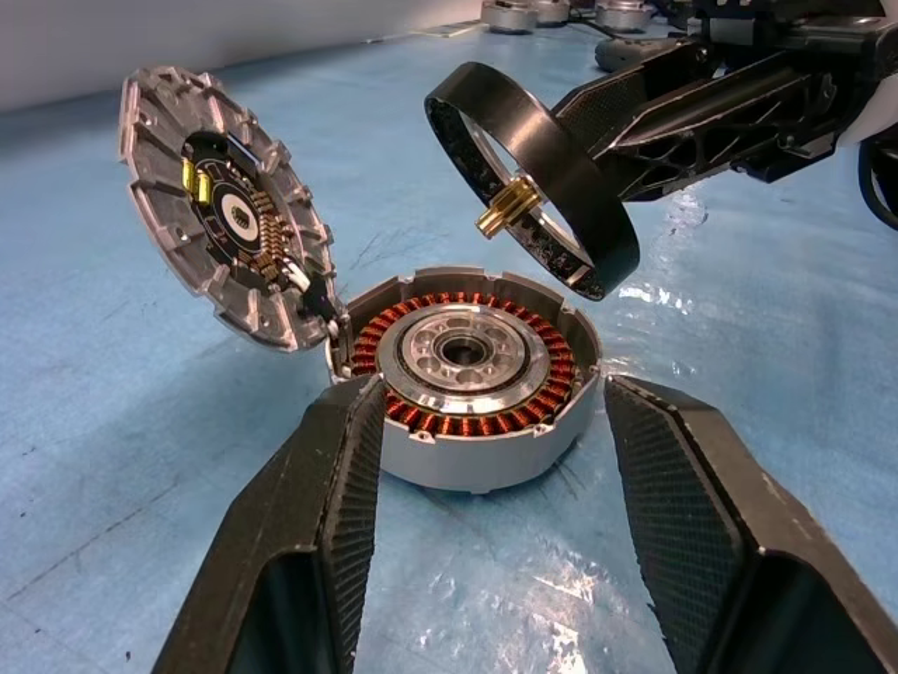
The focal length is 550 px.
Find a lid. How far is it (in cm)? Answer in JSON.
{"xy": [232, 221], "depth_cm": 16.6}
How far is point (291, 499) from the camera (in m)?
0.067
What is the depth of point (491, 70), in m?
0.140
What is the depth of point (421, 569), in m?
0.154
